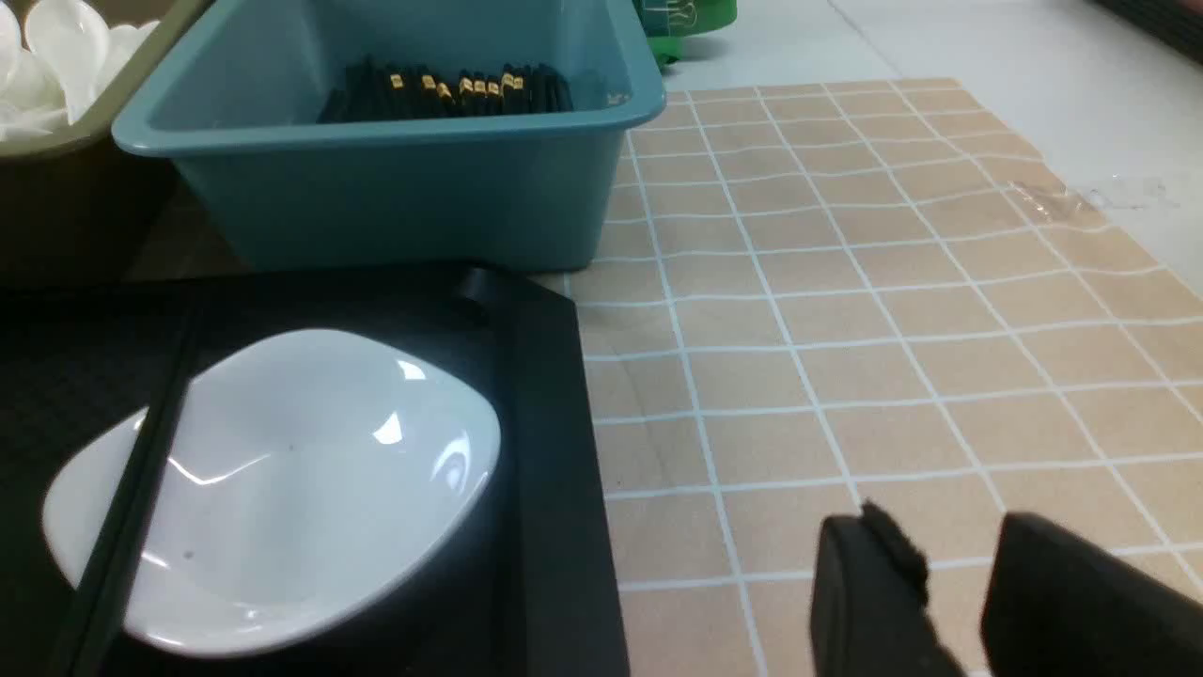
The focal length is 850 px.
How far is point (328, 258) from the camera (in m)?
0.409
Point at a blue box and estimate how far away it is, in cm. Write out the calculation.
Pixel: (482, 189)
Endpoints: (114, 135), (622, 135)
Span in the image = 622 - 114 = 508 px
Real span ≈ 20.8 cm
Distance from the camera = focal length × real span / span in the image = 850 × 20.8 / 508 = 34.8 cm
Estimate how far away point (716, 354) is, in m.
0.383
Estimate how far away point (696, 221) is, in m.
0.479
